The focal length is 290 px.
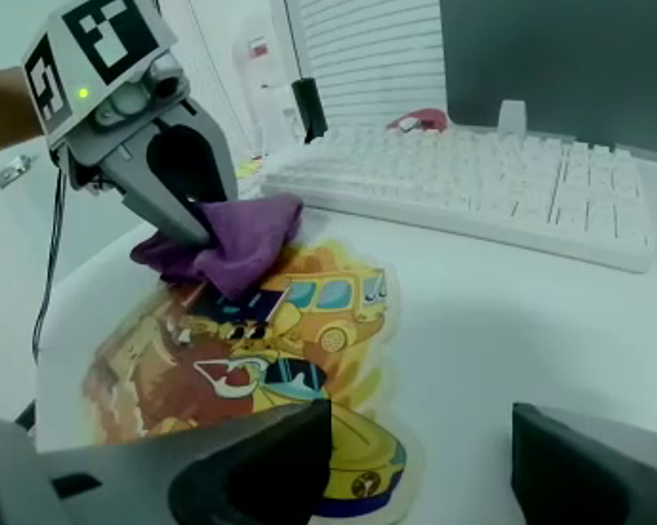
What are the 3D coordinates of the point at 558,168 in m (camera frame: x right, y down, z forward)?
(0.174, -0.076, 0.170)

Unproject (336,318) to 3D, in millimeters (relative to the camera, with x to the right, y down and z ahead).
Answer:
(4, 32, 166)

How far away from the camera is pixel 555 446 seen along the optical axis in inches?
1.97

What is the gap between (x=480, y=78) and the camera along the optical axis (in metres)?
0.320

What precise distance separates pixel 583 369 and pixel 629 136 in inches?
13.39

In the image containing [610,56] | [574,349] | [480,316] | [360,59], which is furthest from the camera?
[360,59]

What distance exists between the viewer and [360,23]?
443 millimetres

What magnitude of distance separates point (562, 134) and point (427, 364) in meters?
0.369

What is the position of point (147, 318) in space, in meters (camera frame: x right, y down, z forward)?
(-0.147, 0.044, 0.226)

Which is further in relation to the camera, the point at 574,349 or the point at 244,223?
the point at 244,223

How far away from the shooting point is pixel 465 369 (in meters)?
0.115

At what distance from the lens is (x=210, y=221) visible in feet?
0.737

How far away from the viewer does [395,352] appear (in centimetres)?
13.5

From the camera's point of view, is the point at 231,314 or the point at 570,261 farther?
the point at 231,314

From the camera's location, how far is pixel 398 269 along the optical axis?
0.184 m

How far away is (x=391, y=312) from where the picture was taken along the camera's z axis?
6.15 inches

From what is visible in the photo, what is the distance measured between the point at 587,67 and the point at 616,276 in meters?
0.286

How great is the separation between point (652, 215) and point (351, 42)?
22.30 inches

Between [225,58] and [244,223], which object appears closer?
[244,223]

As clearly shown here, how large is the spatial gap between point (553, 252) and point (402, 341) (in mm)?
117

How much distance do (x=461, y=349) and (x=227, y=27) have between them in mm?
2038

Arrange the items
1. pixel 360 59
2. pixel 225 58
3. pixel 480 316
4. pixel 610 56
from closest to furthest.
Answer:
pixel 480 316 → pixel 610 56 → pixel 360 59 → pixel 225 58

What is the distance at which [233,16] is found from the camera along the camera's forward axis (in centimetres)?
141.2
